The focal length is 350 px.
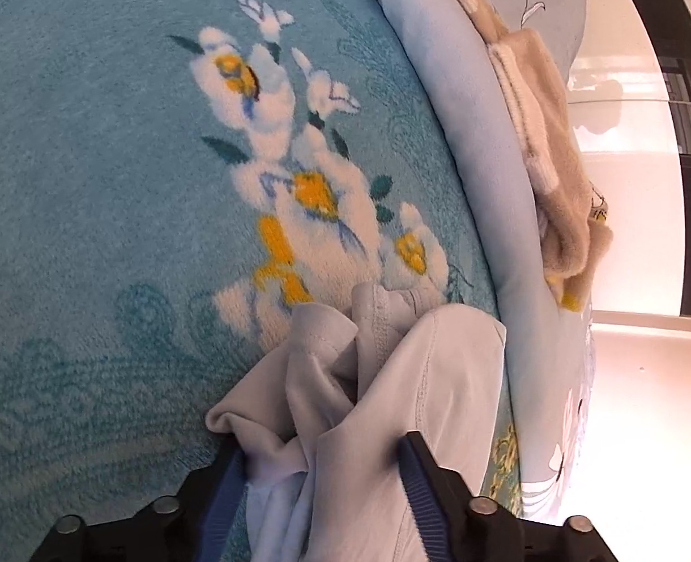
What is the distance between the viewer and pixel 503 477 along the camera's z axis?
0.345 meters

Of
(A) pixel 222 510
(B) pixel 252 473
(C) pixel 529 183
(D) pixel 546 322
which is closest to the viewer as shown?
(A) pixel 222 510

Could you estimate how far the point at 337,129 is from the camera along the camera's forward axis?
168mm

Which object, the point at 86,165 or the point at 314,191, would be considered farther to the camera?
the point at 314,191

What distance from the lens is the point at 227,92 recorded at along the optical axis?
12.3 cm

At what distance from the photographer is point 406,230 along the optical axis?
0.201 metres

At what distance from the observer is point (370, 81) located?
193 mm

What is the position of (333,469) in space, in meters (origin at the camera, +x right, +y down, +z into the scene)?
(-0.003, 0.058, 0.096)

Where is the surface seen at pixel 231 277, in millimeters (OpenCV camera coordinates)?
(-40, -2, 119)

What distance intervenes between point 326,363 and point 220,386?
0.038 meters

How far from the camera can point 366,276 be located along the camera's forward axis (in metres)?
0.171

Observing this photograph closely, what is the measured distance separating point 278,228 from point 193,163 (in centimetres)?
4.3

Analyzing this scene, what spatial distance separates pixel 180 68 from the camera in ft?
0.352

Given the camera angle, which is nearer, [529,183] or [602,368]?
[529,183]

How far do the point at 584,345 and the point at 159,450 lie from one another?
774mm

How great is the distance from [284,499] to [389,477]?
0.040 meters

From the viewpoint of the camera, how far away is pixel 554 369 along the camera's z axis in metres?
0.362

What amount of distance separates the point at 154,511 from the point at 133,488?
3.2 centimetres

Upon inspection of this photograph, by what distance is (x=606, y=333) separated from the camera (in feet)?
8.765

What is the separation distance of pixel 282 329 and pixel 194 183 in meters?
0.065

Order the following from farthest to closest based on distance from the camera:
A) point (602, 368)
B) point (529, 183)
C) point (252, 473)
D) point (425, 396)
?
point (602, 368)
point (529, 183)
point (425, 396)
point (252, 473)

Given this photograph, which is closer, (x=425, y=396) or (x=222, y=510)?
(x=222, y=510)

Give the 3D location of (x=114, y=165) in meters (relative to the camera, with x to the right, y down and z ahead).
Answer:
(-0.071, -0.041, 0.089)
